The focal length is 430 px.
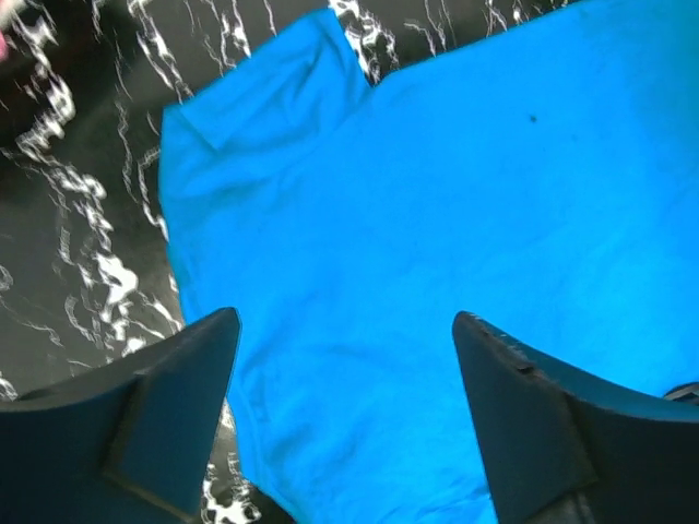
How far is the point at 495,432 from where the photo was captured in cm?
10.6

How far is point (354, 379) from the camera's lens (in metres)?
0.41

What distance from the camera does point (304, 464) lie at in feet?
1.33

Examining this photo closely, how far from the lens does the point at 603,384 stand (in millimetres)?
80

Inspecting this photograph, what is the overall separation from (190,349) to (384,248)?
31.4cm

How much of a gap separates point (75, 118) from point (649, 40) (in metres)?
0.55

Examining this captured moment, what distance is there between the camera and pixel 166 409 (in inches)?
3.54

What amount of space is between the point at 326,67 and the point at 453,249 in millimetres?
206

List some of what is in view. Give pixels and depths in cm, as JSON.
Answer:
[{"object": "blue cloth", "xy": [437, 197], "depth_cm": 41.0}]

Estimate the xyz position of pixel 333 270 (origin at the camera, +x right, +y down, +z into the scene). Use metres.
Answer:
(-0.016, 0.004, 0.399)

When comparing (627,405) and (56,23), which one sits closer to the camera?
(627,405)

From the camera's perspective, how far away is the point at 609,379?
0.47 meters

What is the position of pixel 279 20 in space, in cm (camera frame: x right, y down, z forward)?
(-6.2, -21.3, 36.5)

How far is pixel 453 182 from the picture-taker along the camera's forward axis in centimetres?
41.1

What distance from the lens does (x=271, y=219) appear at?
0.38 metres

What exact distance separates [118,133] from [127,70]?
5.2cm
